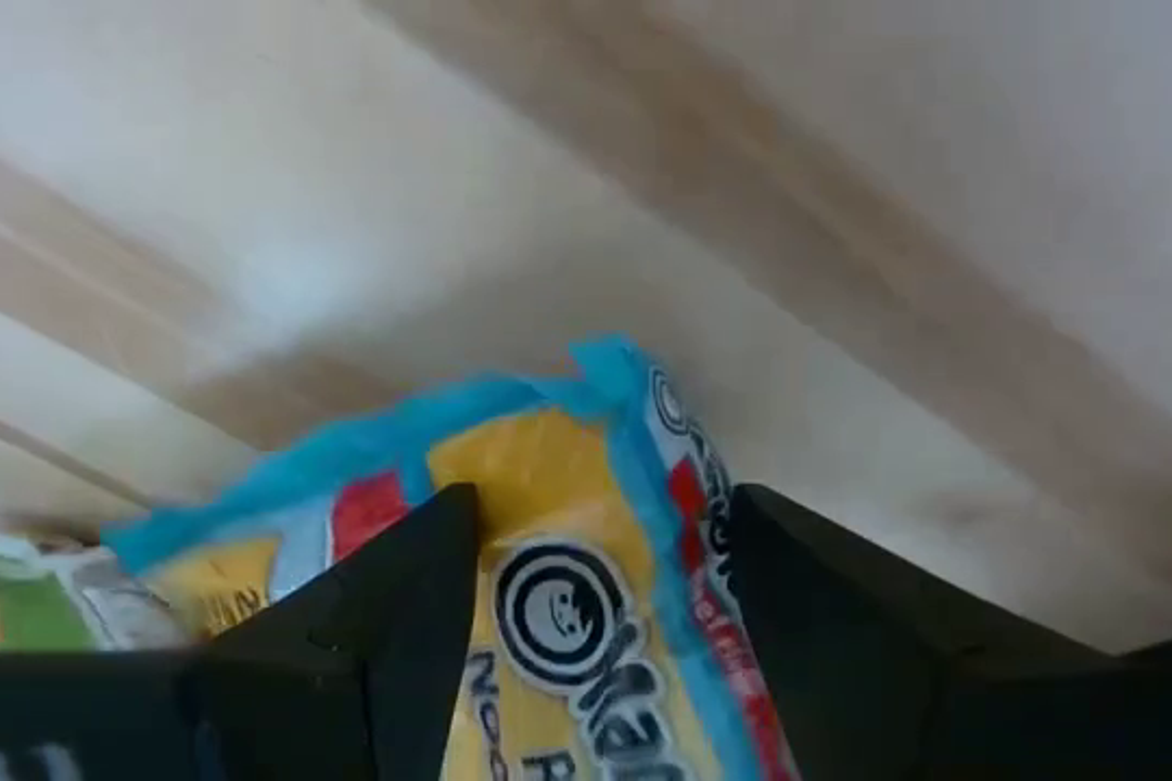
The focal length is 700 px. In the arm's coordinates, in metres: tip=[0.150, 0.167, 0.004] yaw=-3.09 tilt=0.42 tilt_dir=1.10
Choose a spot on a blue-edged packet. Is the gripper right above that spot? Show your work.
Blue-edged packet: pixel (556, 541)
Spot straight below the gripper: (610, 512)
Gap right in the image ≈ -0.006 m
Gap up in the image ≈ 0.006 m, ignoring height (the point only appears below the landing spot because of the viewpoint)
Image right, in the arm's axes = (cos(yaw), sin(yaw)) = (cos(-3.09), sin(-3.09)) = (-0.999, -0.052)
Image up, in the arm's axes = (-sin(yaw), cos(yaw)) = (0.052, -0.999)
Move = gap right · image right + gap up · image up = -0.006 · (-0.999, -0.052) + 0.006 · (0.052, -0.999) = (0.006, -0.006) m
Goal = tip + move = (0.150, 0.167) + (0.006, -0.006) = (0.156, 0.161) m
Distance to move = √(0.006² + (-0.006)²) = 0.008 m
Lined up (within 0.02 m)? 0.008 < 0.02, so yes
